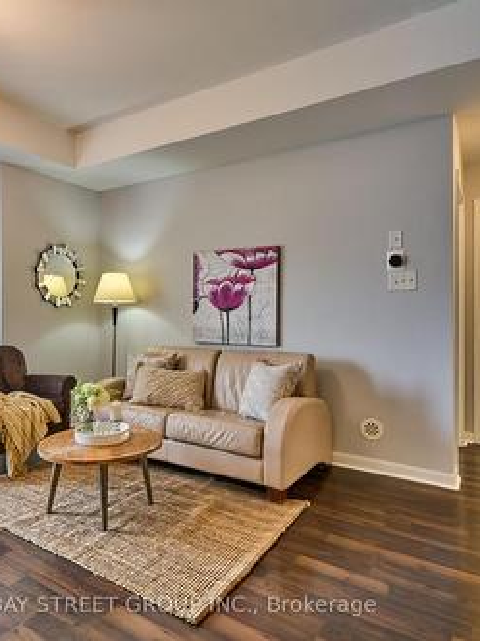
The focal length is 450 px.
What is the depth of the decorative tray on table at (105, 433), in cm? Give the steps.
Edges: (74, 433), (130, 433)
Actual size ≈ 31.1 cm
Apparent size = 130 − 74 = 56 px
Depth = focal length × actual size / apparent size = 450 × 31.1 / 56 = 249.9 cm
